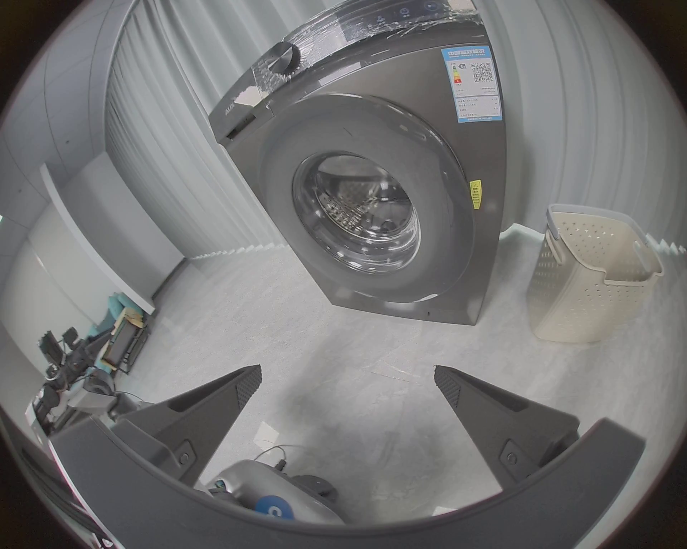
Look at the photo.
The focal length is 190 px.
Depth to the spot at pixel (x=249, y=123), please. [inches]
12.3
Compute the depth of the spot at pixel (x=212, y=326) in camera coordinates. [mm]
1175
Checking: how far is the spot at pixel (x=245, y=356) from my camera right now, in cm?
85.8
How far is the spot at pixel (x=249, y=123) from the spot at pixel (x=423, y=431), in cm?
90.7
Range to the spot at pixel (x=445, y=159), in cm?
25.0
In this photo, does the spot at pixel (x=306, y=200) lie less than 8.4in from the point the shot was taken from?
No.
